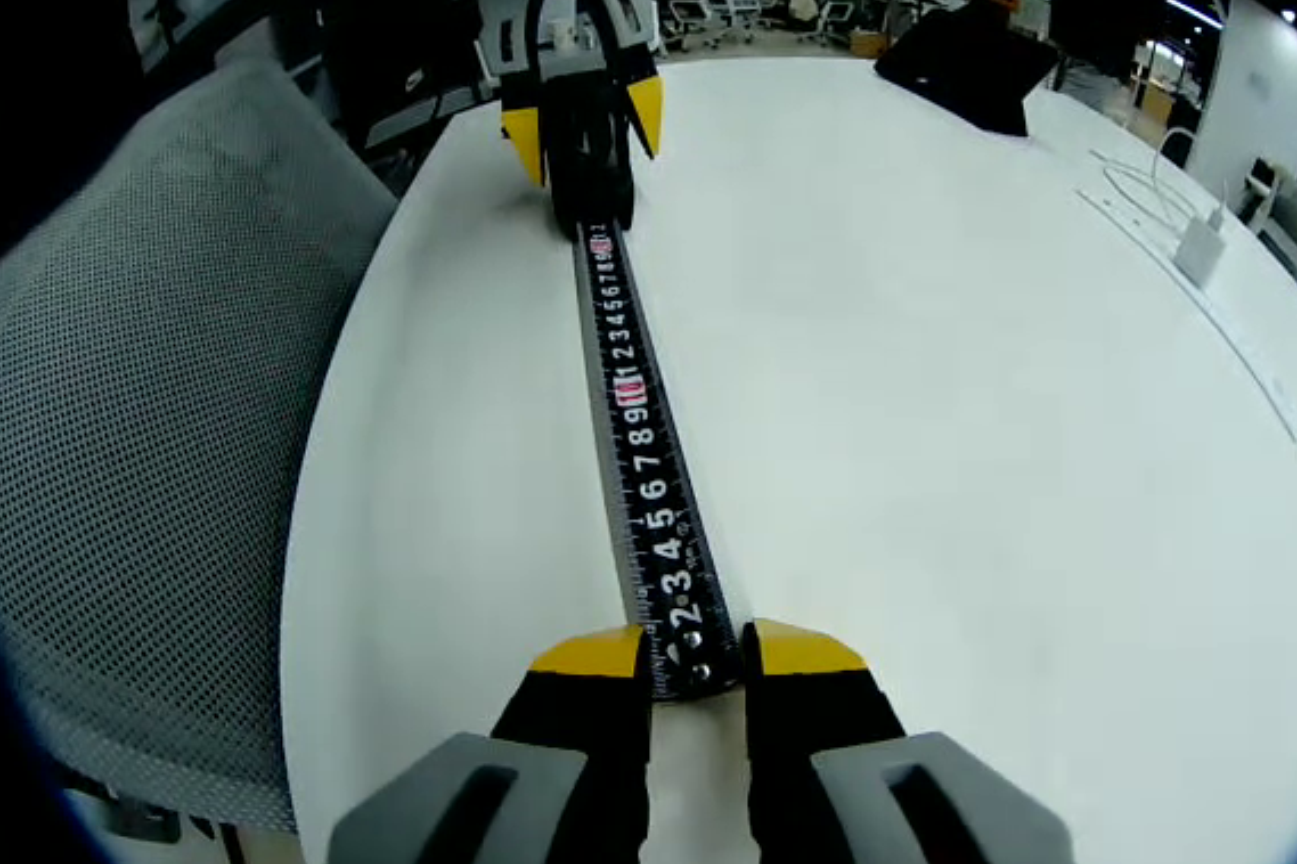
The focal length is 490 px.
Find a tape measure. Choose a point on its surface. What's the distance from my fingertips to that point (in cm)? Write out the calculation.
Where the fingertips would meet: pixel (699, 621), depth ≈ 12.5 cm
Tape measure: pixel (669, 571), depth ≈ 13.2 cm
Ahead = object depth − fingertip depth = 13.2 − 12.5 = 0.7 cm
Right of the fingertips ≈ -0.9 cm
Down from the fingertips ≈ -1.3 cm
Distance = √(ahead² + right² + down²) = √(0.7² + (-0.9)² + (-1.3)²) = 1.7 cm
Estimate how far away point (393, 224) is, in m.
0.309
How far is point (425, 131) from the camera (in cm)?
85.6
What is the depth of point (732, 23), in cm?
331.4
